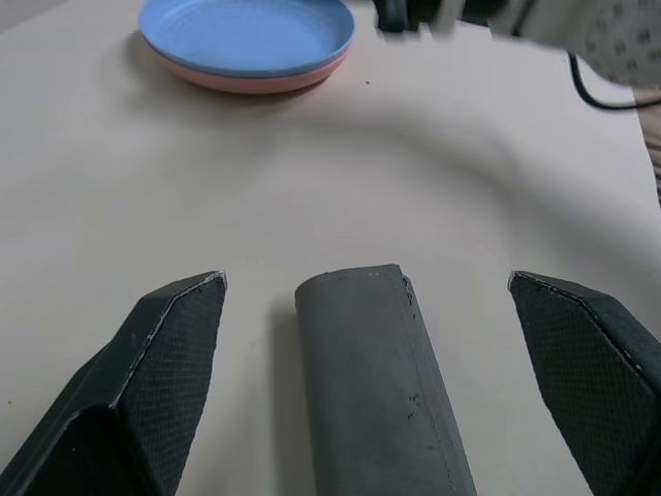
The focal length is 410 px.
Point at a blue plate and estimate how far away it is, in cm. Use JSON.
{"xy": [234, 38], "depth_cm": 38.5}
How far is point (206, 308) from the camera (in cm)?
9.0
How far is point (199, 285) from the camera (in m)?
0.088
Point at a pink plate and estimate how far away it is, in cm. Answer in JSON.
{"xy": [221, 83], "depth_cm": 31.6}
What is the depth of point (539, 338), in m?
0.089
